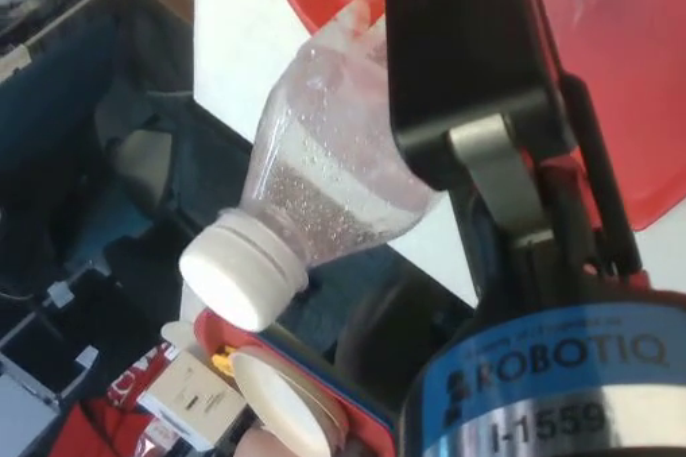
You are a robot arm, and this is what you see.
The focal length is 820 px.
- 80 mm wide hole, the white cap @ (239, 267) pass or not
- Yep
